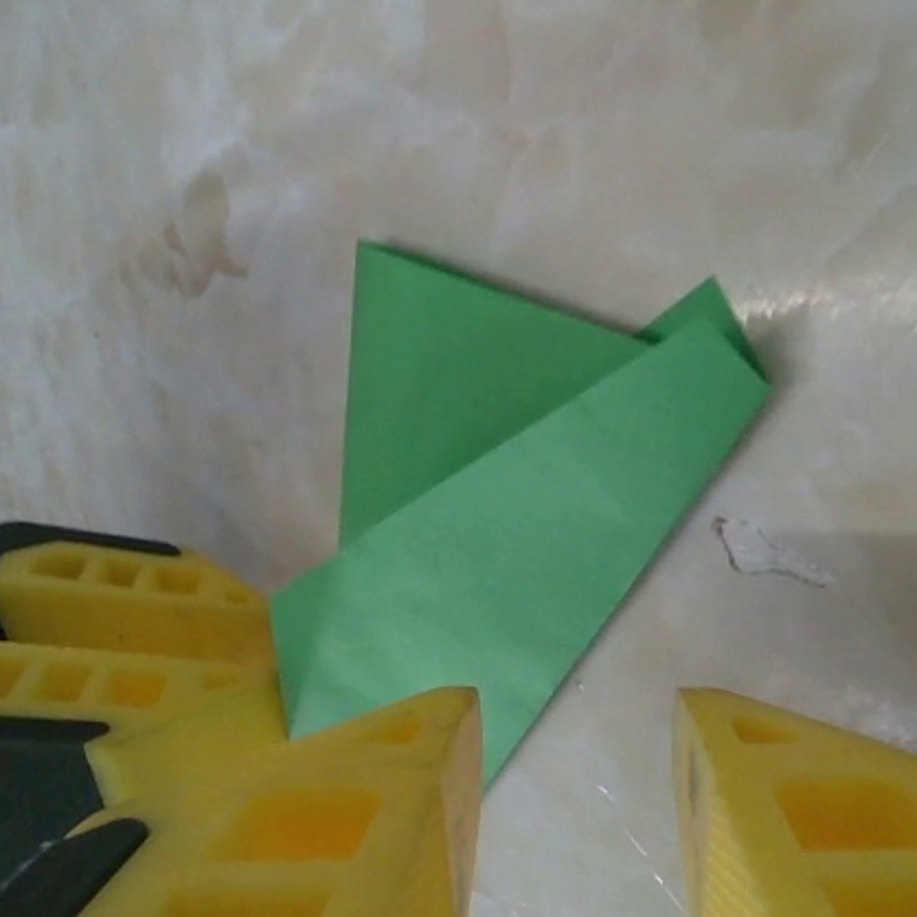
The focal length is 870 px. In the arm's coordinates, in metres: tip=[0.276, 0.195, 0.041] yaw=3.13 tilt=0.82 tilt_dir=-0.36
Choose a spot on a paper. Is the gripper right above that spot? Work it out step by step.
Paper: at (531, 444)
Going straight down, the gripper lands at: (744, 635)
Gap right in the image ≈ -0.028 m
Gap up in the image ≈ 0.024 m
Image right, in the arm's axes = (cos(yaw), sin(yaw)) = (cos(3.13), sin(3.13)) = (-1.000, 0.012)
Image up, in the arm's axes = (-sin(yaw), cos(yaw)) = (-0.012, -1.000)
Move = gap right × image right + gap up × image up = -0.028 × (-1.000, 0.012) + 0.024 × (-0.012, -1.000) = (0.028, -0.024) m
Target = tip + move = (0.276, 0.195) + (0.028, -0.024) = (0.304, 0.171) m
Distance to move = √(0.028² + (-0.024)²) = 0.037 m
Lined up (within 0.02 m)? 0.037 ≥ 0.02, so no
